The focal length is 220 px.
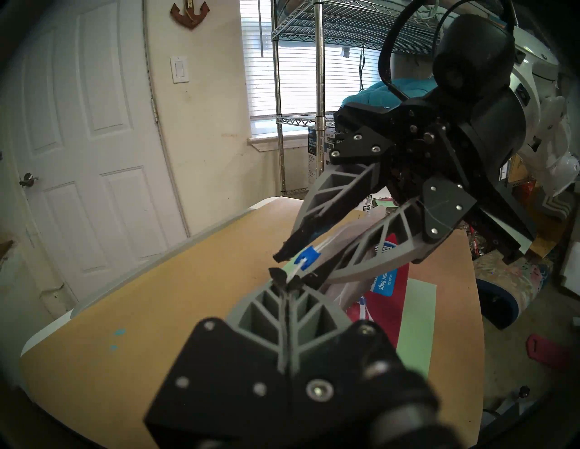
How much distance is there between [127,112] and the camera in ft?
2.824

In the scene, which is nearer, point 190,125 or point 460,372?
point 460,372

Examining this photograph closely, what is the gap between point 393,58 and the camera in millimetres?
1108

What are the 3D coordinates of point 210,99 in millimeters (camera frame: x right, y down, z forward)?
(-352, -556, 933)

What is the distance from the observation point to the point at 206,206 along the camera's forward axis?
1.141 m

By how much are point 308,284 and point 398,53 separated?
149.2cm

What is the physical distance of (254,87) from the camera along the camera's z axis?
1024mm

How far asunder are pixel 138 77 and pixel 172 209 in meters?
0.642

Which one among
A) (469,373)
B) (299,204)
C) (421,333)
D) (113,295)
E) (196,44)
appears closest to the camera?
(469,373)

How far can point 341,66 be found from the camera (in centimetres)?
112.2

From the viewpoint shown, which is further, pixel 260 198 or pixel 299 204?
pixel 260 198

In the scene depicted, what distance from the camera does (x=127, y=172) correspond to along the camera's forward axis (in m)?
0.966

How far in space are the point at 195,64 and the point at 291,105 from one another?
0.510 metres

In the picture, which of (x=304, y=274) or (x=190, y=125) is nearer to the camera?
(x=304, y=274)

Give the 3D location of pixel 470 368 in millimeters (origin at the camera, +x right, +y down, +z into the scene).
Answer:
(182, 146, 177)

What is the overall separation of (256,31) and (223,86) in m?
0.317

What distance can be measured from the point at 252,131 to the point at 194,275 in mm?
961

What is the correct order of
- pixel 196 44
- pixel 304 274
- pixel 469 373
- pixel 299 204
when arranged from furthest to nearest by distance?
1. pixel 196 44
2. pixel 299 204
3. pixel 469 373
4. pixel 304 274

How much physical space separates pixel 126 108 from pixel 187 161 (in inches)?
13.99

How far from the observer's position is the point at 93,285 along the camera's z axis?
112.3cm

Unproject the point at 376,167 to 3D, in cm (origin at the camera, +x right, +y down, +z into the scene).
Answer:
(5.4, -3.4, 13.3)

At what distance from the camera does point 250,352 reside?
2.56 inches

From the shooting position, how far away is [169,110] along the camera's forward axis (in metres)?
0.898
